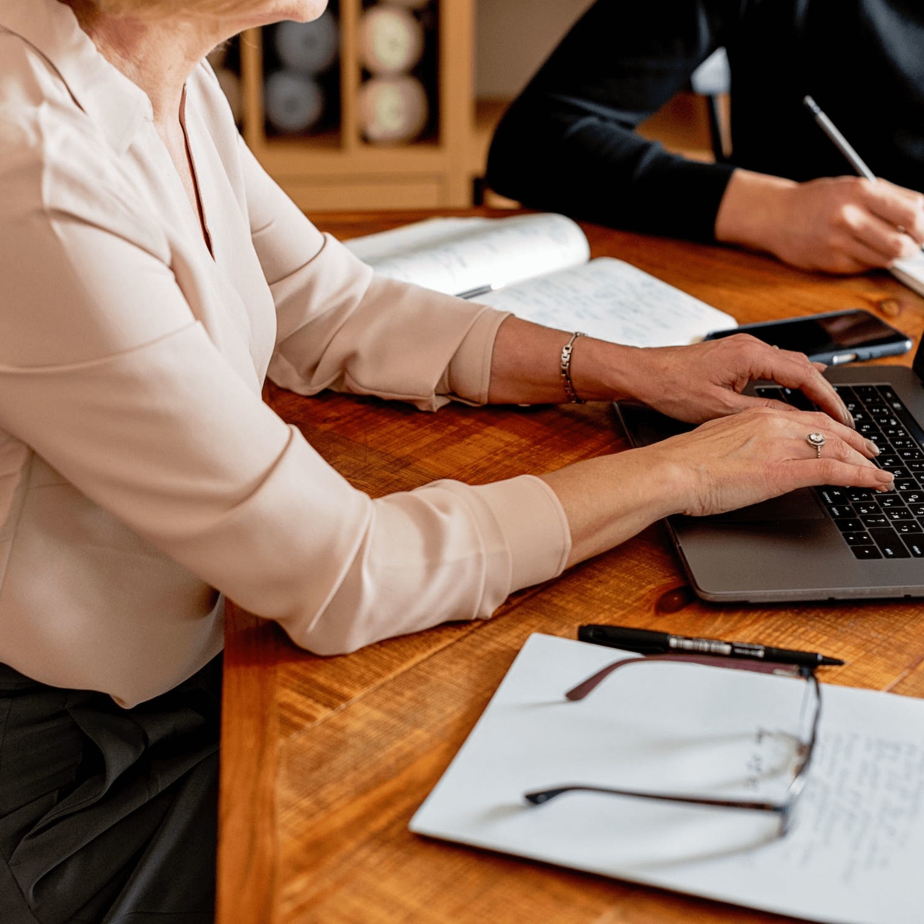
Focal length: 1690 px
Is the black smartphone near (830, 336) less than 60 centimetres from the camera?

No.

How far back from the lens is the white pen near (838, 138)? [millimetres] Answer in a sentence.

In this image, the depth of the white pen near (838, 138) is roughly 1348 millimetres.

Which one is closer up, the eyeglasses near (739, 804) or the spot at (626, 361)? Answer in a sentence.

Of the eyeglasses near (739, 804) and the spot at (626, 361), the lower depth value goes to the eyeglasses near (739, 804).

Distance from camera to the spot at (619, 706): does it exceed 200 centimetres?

No.

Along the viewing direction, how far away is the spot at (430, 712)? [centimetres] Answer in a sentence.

The camera is separated from the spot at (430, 712) by 86.1 centimetres.

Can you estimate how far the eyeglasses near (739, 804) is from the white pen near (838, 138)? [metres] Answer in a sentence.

The Euclidean distance from the white pen near (838, 138) to the eyeglasses near (739, 804) measures 0.713 metres.

